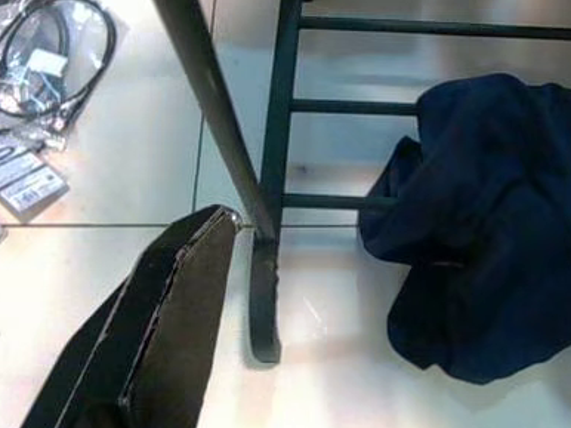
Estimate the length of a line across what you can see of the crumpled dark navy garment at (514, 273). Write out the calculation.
True size ≈ 34.8 cm
Opposite edges: (486, 384), (563, 87)
Apparent size = √((563 − 486)² + (384 − 87)²) = 307 px
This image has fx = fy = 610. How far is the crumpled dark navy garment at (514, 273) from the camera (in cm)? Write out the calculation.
Depth = focal length × true size ÷ apparent size = 610 × 34.8 ÷ 307 = 69.1 cm
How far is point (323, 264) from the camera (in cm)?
74.4
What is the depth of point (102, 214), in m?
0.76
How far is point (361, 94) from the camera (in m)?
0.82
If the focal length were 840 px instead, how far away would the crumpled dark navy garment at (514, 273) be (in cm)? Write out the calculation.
Depth = focal length × true size ÷ apparent size = 840 × 34.8 ÷ 307 = 95.2 cm
